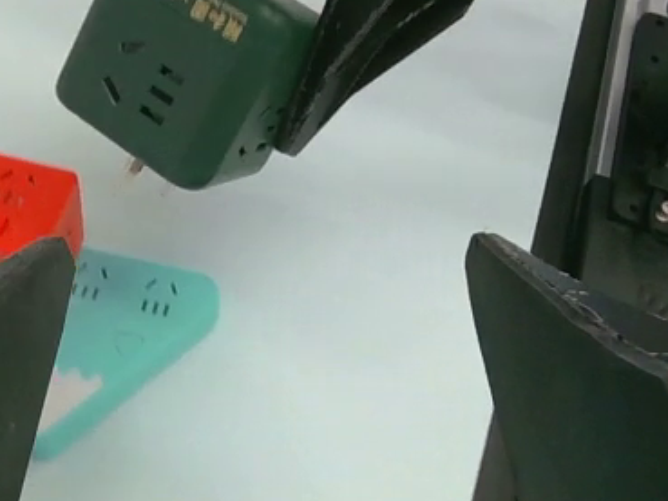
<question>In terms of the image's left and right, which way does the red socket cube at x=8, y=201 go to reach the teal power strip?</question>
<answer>right</answer>
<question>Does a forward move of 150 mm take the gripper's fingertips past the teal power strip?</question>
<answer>yes</answer>
